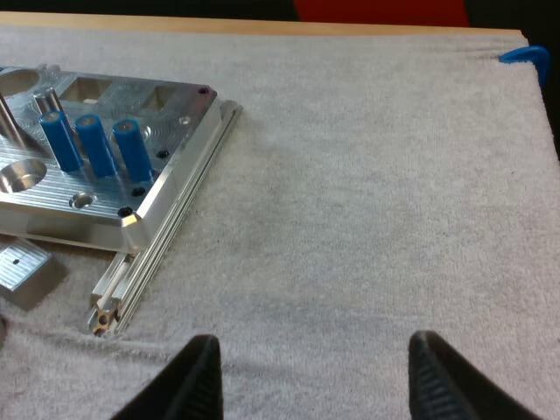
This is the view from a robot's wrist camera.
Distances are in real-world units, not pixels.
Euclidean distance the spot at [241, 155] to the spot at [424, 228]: 0.19m
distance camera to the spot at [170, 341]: 0.38m
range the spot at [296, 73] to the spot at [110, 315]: 0.36m
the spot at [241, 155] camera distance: 0.52m
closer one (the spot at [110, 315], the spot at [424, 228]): The spot at [110, 315]
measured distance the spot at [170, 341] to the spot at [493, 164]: 0.33m
